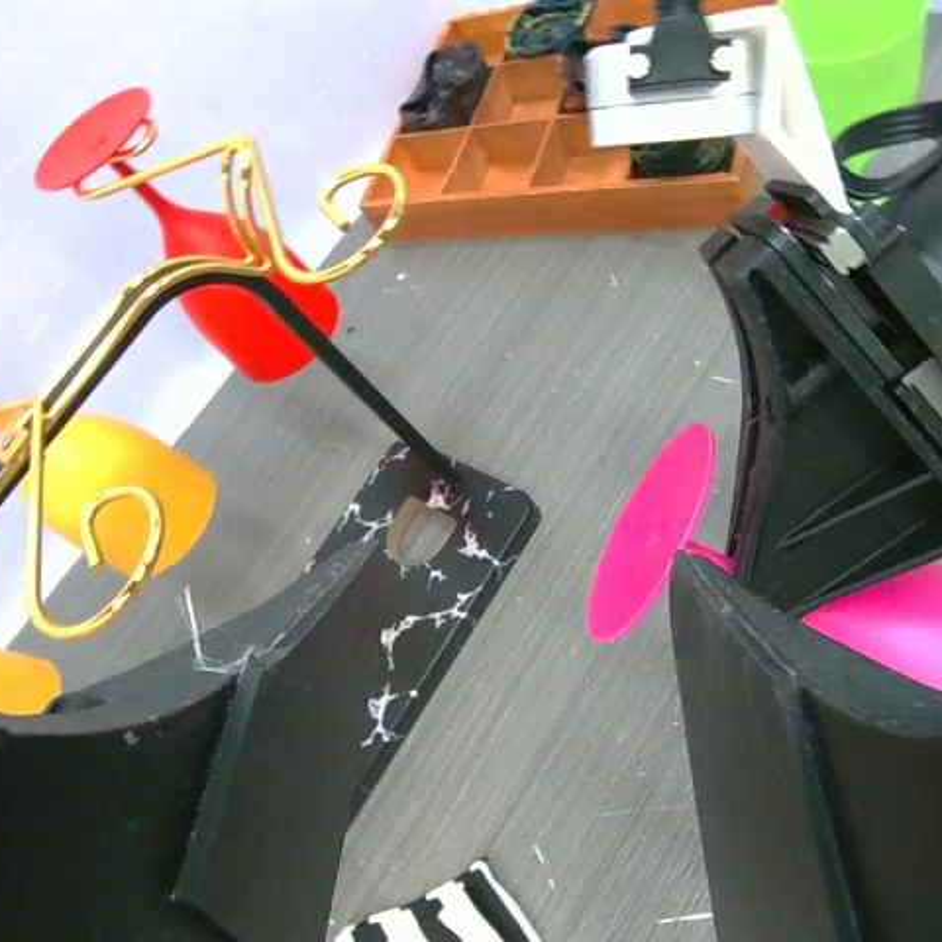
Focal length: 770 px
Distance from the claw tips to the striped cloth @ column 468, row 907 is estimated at 344 millimeters.
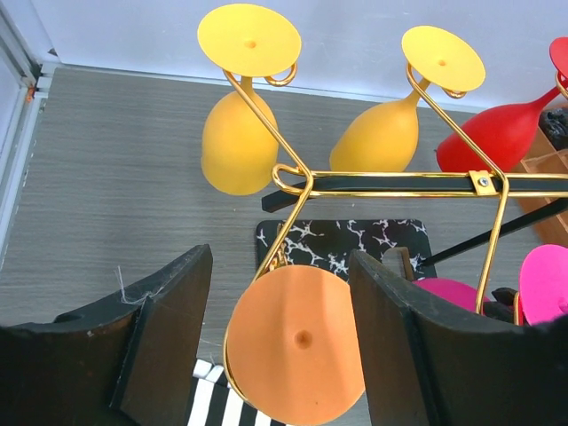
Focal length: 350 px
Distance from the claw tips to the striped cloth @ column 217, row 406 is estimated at 327 millimeters.
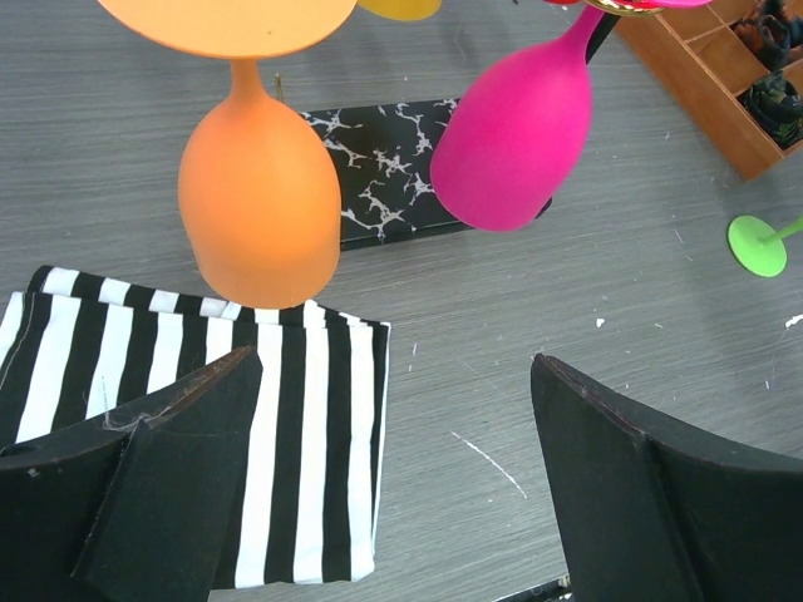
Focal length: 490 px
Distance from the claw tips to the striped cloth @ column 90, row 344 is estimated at 307 millimeters.
